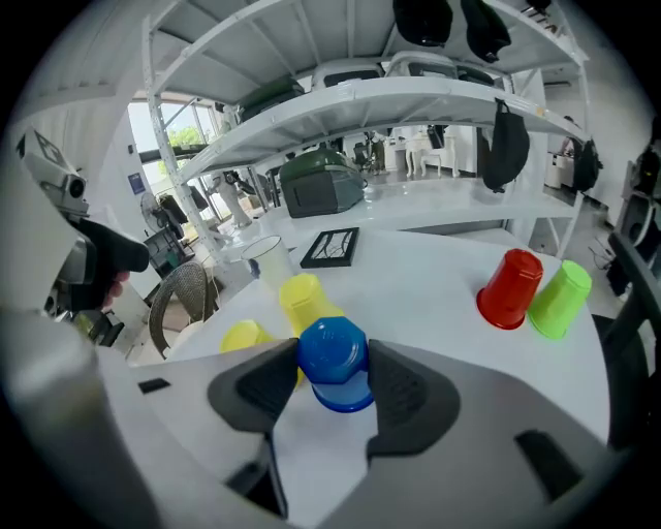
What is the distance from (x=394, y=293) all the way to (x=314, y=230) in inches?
13.80

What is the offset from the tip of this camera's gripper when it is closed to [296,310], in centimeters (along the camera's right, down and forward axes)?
(-3.1, -0.5, 4.2)

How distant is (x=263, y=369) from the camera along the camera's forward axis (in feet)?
0.199

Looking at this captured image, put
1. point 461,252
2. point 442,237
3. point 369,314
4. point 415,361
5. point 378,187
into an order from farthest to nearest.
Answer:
point 378,187
point 442,237
point 461,252
point 369,314
point 415,361

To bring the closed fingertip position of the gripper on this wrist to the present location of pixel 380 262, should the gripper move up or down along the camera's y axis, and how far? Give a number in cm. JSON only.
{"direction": "up", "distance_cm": 5.2}

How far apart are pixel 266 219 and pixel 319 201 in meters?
0.398

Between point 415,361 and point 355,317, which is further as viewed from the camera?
point 355,317

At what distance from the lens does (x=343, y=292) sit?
9.74 inches

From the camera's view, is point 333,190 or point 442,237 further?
point 333,190

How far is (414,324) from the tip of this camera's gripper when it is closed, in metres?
0.125

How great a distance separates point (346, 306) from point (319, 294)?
0.261 feet

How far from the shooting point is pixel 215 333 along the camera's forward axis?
0.230 metres

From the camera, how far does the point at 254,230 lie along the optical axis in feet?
2.273

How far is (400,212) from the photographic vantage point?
48.1cm

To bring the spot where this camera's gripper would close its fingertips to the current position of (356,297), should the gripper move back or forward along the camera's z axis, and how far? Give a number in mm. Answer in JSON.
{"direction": "forward", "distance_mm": 126}

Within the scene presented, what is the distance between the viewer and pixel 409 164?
298.8cm

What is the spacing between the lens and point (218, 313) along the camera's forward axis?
0.271 meters

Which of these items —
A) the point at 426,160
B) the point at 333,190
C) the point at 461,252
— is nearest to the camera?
the point at 461,252

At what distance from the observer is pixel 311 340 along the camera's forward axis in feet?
0.310

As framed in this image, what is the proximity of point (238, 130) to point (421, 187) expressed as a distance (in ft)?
2.720

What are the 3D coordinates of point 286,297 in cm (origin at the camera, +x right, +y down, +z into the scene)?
(-5.1, 3.7, 15.8)

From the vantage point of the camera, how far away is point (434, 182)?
771 millimetres

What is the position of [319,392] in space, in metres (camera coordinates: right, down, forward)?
(-0.011, 0.097, 0.097)

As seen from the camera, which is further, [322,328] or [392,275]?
[392,275]

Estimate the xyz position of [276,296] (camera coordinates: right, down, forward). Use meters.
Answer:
(-0.111, 0.063, 0.279)

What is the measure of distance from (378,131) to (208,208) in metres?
4.433

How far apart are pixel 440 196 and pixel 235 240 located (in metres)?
0.930
